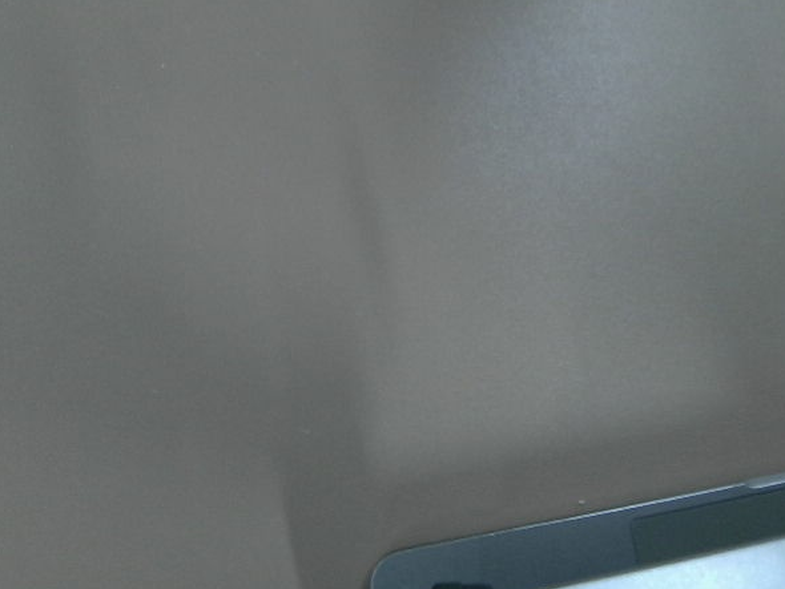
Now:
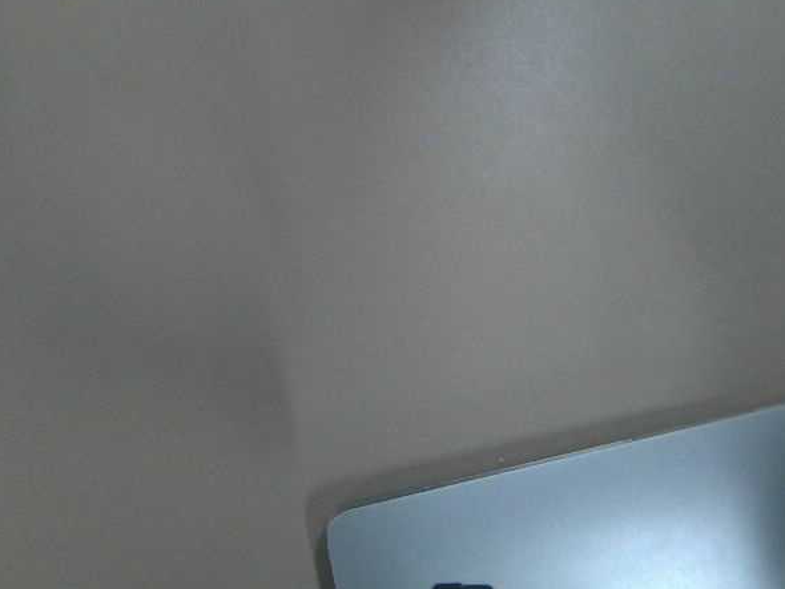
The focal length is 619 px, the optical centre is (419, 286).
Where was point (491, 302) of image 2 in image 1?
[570, 312]
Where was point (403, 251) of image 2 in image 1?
[468, 250]
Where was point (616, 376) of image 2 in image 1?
[716, 405]
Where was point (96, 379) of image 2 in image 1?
[111, 390]
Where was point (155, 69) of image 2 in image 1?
[187, 34]
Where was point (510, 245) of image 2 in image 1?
[592, 246]
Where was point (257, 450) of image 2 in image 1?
[293, 478]
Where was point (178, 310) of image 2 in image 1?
[207, 312]
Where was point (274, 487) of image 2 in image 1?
[312, 523]
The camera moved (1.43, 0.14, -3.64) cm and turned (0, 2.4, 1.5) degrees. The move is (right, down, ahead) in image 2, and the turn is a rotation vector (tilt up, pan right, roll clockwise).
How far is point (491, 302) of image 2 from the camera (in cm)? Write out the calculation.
In image 1: (570, 312)
Lens distortion: small
Without the rotation = (570, 312) rotated by (0, -2.4, -1.5) degrees = (543, 308)
Parallax in x = 543 - 491 = 52 px
Pixels from centre = 543 - 419 = 124 px
Depth = (focal length × move right - pixels from centre × move ahead) / parallax = (619 × 1.43 - 124 × (-3.64)) / 52 = (885.17 - (-451.36)) / 52 = 1336.53 / 52 = 25.7 cm
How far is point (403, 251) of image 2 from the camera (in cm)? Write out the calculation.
In image 1: (468, 250)
Lens distortion: small
Without the rotation = (468, 250) rotated by (0, -2.4, -1.5) degrees = (441, 249)
Parallax in x = 441 - 403 = 38 px
Pixels from centre = 441 - 419 = 22 px
Depth = (focal length × move right - pixels from centre × move ahead) / parallax = (619 × 1.43 - 22 × (-3.64)) / 38 = (885.17 - (-80.08)) / 38 = 965.25 / 38 = 25.4 cm
